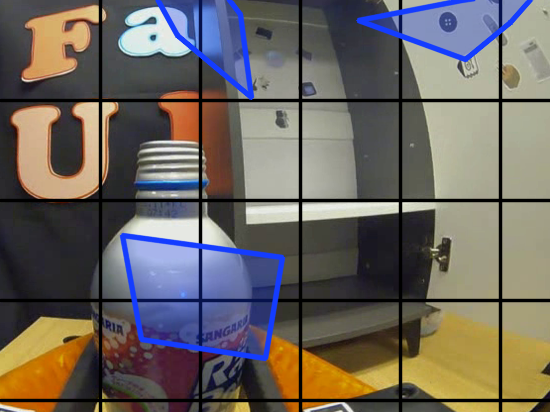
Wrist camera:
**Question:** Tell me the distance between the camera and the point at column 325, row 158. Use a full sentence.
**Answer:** The distance between the lens and the point at column 325, row 158 is 0.739 m.

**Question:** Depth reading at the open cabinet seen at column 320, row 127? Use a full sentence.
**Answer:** The open cabinet seen at column 320, row 127 has a depth from the camera of 0.737 m.

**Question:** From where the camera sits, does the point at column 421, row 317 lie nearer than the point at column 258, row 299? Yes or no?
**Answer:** Yes.

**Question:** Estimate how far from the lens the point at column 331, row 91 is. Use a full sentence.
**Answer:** Relative to the camera, the point at column 331, row 91 sits at a depth of 0.755 m.

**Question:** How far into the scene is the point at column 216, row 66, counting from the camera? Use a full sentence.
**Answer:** The camera sees the point at column 216, row 66 at a depth of 0.442 m.

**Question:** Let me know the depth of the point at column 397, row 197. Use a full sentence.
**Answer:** The distance between the lens and the point at column 397, row 197 is 0.625 m.

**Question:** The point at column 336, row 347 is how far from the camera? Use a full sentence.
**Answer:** The distance between the lens and the point at column 336, row 347 is 0.626 m.

